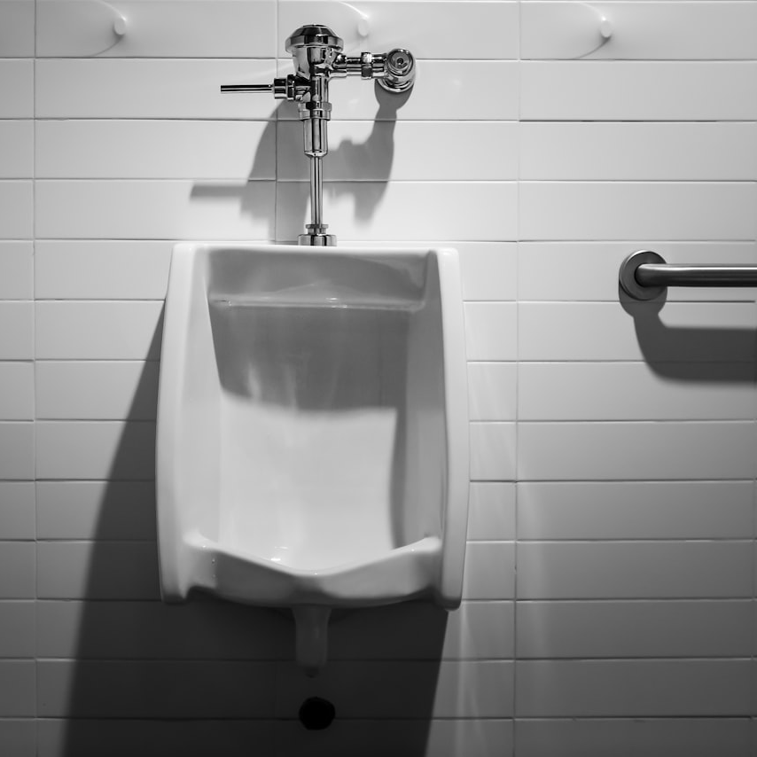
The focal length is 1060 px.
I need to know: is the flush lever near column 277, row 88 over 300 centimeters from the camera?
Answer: Nope.
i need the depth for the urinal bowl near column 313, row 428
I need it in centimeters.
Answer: 169.4
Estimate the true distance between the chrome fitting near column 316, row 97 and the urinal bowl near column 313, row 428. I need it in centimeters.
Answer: 51.8
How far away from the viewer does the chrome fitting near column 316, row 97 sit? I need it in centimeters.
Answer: 162.7
